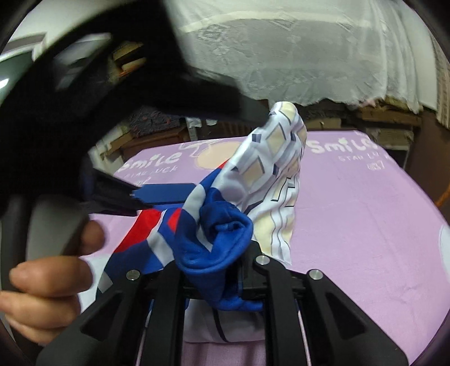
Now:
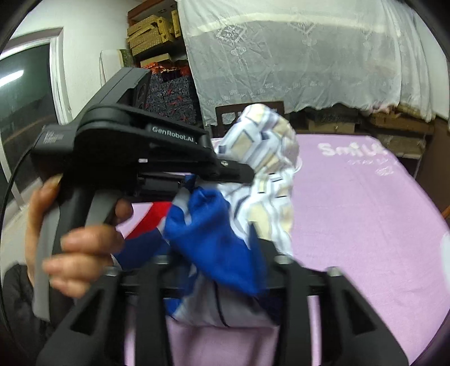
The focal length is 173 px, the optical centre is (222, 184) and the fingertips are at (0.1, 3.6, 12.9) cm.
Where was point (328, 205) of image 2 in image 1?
[321, 205]
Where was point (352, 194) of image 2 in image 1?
[344, 191]
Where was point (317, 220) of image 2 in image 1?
[309, 221]
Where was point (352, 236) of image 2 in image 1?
[344, 236]
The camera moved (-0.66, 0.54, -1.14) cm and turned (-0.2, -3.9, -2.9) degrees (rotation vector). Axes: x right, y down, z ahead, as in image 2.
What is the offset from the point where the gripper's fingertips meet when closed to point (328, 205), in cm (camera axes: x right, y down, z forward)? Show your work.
Same point in image 1: (321, 205)
Lens distortion: too large to triangulate
Depth ≈ 23.6 cm
Right of the camera ≈ 16.8 cm
Down from the camera ≈ 3.3 cm
From the fingertips = (right, down, depth) - fingertips = (16.8, 3.3, 23.6) - (0.1, 3.6, 12.9) = (16.7, -0.3, 10.7) cm
Between the fingers? no
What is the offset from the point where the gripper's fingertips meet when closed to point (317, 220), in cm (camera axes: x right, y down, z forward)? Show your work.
Same point in image 1: (309, 221)
Lens distortion: too large to triangulate
Depth ≈ 21.7 cm
Right of the camera ≈ 13.6 cm
Down from the camera ≈ 5.1 cm
From the fingertips = (right, down, depth) - fingertips = (13.6, 5.1, 21.7) - (0.1, 3.6, 12.9) = (13.5, 1.5, 8.8) cm
Between the fingers? no
